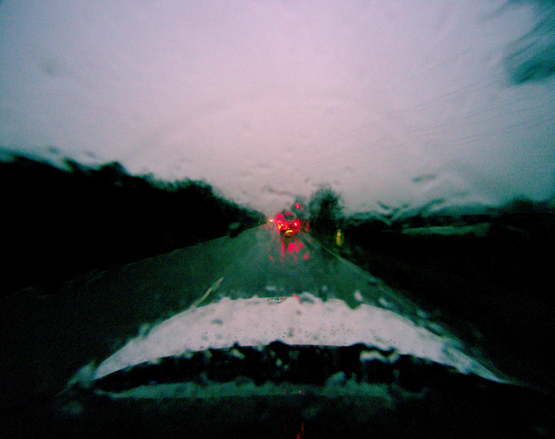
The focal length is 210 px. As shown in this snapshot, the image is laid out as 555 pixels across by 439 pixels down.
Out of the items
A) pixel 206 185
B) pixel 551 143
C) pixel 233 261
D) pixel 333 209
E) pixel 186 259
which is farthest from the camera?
pixel 333 209

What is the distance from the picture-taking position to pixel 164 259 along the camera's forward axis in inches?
324

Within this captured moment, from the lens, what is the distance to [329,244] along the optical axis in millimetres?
11836

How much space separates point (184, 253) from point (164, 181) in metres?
13.1

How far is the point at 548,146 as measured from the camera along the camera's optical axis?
13.0 meters

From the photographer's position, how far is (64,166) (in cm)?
1113

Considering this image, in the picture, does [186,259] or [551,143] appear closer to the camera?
[186,259]

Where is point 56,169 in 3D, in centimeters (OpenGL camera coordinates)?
(-1132, 243, -1044)

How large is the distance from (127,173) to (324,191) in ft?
97.5

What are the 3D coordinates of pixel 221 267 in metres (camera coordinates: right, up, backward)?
(-1.92, -1.56, -6.69)

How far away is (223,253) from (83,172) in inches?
384

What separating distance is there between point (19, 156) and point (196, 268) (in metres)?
11.2

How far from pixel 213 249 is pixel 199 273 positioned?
505cm

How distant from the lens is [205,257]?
8523 millimetres

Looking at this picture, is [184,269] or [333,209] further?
[333,209]

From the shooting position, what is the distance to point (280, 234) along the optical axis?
17741 mm

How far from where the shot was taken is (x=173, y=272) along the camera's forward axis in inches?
247

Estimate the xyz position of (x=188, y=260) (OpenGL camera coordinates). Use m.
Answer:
(-3.59, -1.61, -8.02)

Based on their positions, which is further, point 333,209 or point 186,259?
point 333,209

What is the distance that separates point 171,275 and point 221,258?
263 centimetres

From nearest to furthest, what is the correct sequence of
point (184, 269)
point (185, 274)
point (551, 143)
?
point (185, 274) → point (184, 269) → point (551, 143)

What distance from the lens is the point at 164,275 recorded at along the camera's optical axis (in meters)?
5.98

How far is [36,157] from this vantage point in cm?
1049
